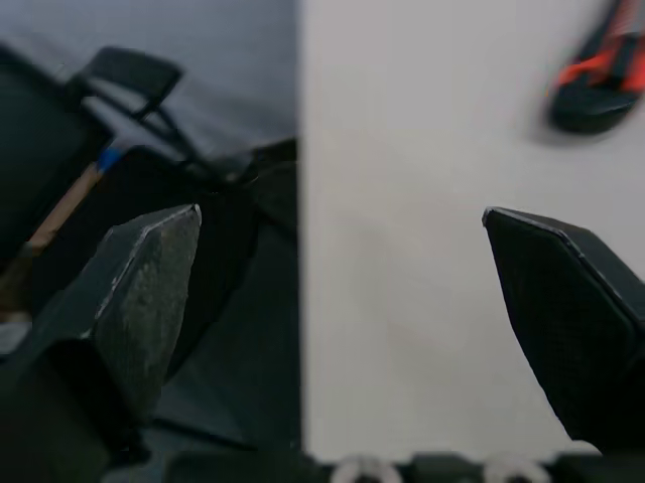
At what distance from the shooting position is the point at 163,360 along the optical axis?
0.075 m

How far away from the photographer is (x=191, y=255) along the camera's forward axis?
0.309ft

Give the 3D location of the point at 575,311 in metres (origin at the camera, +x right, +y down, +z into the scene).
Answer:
(0.043, 0.012, 0.066)

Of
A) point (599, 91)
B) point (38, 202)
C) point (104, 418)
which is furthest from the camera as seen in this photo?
point (38, 202)

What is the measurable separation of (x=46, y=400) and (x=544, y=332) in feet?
0.273

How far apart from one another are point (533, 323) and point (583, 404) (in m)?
0.017

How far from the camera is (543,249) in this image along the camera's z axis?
0.075m

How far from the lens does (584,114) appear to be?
0.201m

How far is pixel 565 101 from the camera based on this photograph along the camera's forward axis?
210mm

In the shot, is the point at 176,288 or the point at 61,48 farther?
the point at 61,48

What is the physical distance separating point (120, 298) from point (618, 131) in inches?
9.17

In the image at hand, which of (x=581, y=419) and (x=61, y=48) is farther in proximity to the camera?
(x=61, y=48)

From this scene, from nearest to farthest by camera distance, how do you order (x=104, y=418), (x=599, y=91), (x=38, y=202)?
(x=104, y=418) < (x=599, y=91) < (x=38, y=202)

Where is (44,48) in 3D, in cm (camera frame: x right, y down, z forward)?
(-59.2, -40.9, 83.2)

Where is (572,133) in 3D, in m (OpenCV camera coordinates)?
(0.130, -0.056, 0.204)

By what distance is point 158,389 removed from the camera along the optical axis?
73 mm

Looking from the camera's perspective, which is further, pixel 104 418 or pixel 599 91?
pixel 599 91

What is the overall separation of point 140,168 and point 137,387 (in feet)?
2.847

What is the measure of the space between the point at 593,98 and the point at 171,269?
0.225 m

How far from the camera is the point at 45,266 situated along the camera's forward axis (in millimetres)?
814

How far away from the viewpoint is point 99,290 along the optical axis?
6.0 cm

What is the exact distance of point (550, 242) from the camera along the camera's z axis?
73mm
